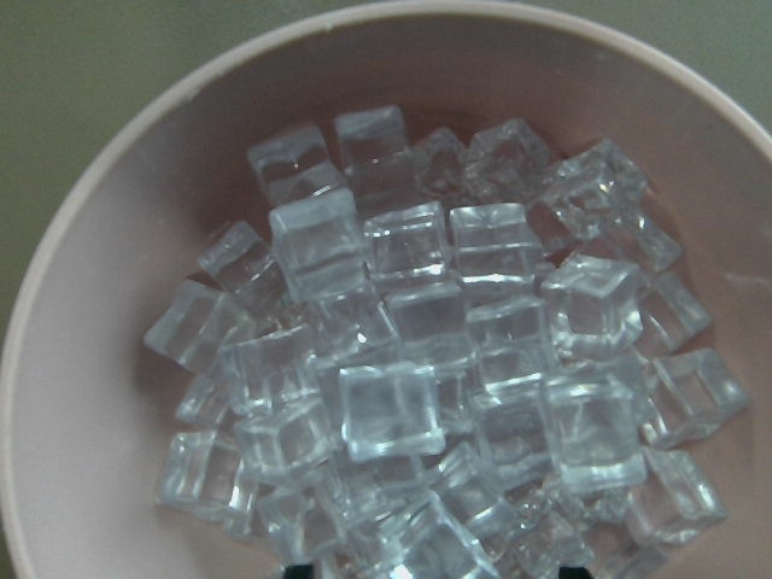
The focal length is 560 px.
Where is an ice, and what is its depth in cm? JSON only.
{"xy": [695, 397], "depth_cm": 16.3}
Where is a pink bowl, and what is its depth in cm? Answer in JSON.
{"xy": [89, 401], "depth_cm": 14.9}
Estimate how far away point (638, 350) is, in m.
0.16
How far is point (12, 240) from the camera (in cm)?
21.9
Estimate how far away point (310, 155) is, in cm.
15.8
